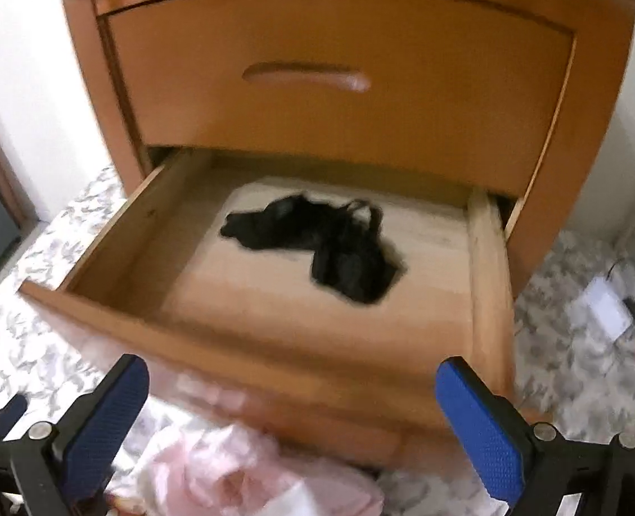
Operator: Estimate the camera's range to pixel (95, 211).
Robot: 25.9 inches
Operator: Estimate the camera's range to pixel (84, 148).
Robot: 34.8 inches
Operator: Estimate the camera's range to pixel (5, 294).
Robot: 19.5 inches
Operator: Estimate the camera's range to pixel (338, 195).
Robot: 16.0 inches
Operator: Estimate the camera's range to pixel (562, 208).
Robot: 9.4 inches
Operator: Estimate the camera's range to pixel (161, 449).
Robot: 11.0 inches
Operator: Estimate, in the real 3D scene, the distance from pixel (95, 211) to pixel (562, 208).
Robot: 32.4 inches
